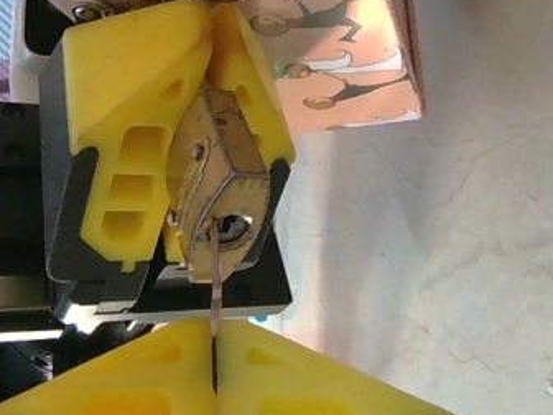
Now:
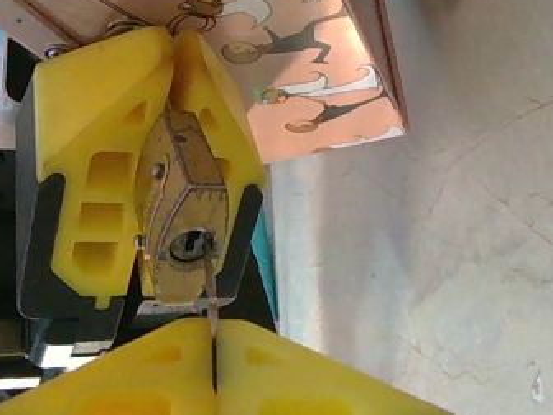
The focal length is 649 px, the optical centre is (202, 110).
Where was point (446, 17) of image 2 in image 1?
[486, 7]
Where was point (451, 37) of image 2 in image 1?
[490, 28]
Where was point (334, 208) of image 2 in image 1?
[344, 183]
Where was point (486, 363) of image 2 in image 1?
[499, 351]
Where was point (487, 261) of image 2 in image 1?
[510, 254]
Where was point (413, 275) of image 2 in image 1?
[426, 258]
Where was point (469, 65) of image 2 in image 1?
[508, 58]
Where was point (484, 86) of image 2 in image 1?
[523, 82]
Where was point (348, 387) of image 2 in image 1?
on the gripper
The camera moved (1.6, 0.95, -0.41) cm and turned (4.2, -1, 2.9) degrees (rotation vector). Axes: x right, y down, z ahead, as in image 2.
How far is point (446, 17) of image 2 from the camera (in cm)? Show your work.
Same point in image 1: (486, 7)
Lens distortion: small
With the camera's turn undone = (486, 7) rotated by (-4.2, 1, -2.9) degrees = (492, 40)
Disparity in x = 492 - 446 = 46 px
Pixels from centre = 492 - 202 = 290 px
Depth = (focal length · move right - pixels from centre · move ahead) / disparity = (649 · 1.6 - 290 · (-0.41)) / 46 = (1038.4 - (-118.9)) / 46 = 1157.3 / 46 = 25.2 cm
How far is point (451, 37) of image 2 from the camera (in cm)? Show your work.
Same point in image 1: (490, 28)
Lens distortion: small
With the camera's turn undone = (490, 28) rotated by (-4.2, 1, -2.9) degrees = (498, 61)
Disparity in x = 498 - 451 = 47 px
Pixels from centre = 498 - 202 = 296 px
Depth = (focal length · move right - pixels from centre · move ahead) / disparity = (649 · 1.6 - 296 · (-0.41)) / 47 = (1038.4 - (-121.36)) / 47 = 1159.76 / 47 = 24.7 cm
